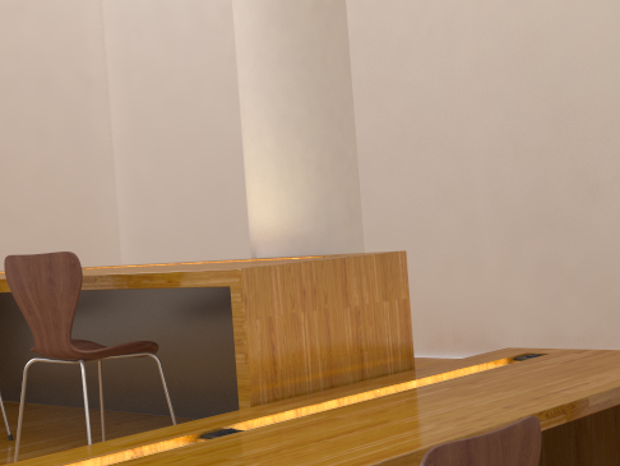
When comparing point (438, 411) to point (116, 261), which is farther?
point (116, 261)

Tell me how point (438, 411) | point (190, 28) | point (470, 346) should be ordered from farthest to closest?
point (190, 28), point (470, 346), point (438, 411)

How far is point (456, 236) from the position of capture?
5681mm

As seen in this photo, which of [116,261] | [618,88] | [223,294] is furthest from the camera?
[116,261]

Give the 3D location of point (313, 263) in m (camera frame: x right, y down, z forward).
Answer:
(0.01, 0.09, 3.34)

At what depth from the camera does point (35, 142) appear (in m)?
6.96

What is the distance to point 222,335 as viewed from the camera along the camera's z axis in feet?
13.8

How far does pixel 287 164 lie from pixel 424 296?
6.43 feet

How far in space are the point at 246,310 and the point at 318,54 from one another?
131 centimetres

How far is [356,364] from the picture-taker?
3462 millimetres

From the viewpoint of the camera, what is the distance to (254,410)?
3023 mm

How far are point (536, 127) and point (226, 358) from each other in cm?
202

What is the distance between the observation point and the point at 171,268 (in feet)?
11.7

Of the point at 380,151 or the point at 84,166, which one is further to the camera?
the point at 84,166

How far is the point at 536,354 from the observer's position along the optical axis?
3853 millimetres

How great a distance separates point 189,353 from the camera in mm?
4349

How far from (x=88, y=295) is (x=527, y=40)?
2.35m

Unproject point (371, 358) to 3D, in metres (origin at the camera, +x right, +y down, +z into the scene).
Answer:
(0.19, 0.39, 3.52)

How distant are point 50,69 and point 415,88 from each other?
2545mm

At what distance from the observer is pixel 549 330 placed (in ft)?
17.6

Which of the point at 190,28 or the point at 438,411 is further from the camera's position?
the point at 190,28

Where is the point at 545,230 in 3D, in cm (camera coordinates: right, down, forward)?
(109, -1, 535)

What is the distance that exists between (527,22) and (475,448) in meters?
3.69
